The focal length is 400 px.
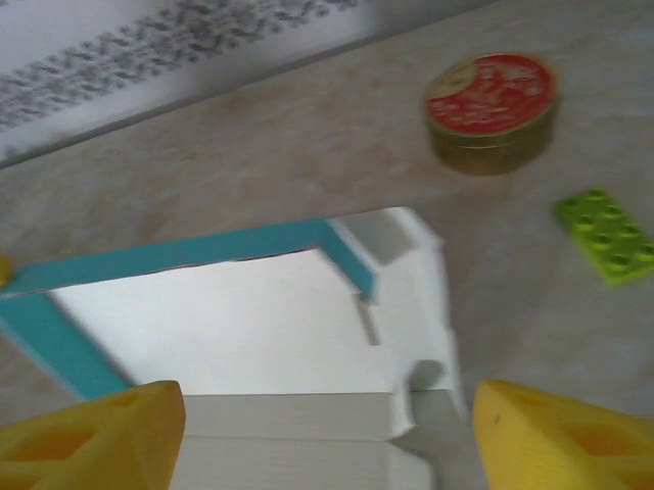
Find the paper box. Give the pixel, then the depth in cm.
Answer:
(255, 328), 21.8 cm

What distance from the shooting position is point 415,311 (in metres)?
0.198

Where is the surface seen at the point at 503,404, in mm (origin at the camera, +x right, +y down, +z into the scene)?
(35, 31, 80)

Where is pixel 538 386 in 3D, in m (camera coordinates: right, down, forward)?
(0.115, 0.075, 0.218)

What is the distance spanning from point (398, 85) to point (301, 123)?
0.106 metres

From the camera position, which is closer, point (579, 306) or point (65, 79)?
point (579, 306)

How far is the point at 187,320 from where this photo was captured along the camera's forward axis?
221 mm

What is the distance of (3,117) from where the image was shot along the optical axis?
23.74 inches

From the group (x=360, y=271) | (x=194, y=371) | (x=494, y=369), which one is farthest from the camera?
(x=194, y=371)

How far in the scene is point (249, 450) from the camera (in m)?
0.252

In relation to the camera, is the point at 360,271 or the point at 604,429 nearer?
the point at 604,429

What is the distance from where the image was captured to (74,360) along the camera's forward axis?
24.7 cm

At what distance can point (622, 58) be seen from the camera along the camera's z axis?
1.075 ft

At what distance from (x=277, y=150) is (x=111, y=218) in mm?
205

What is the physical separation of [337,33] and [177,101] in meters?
0.244

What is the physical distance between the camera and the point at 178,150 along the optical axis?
48.3 centimetres

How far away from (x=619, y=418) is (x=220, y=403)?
254 mm

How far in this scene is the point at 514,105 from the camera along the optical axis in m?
0.285
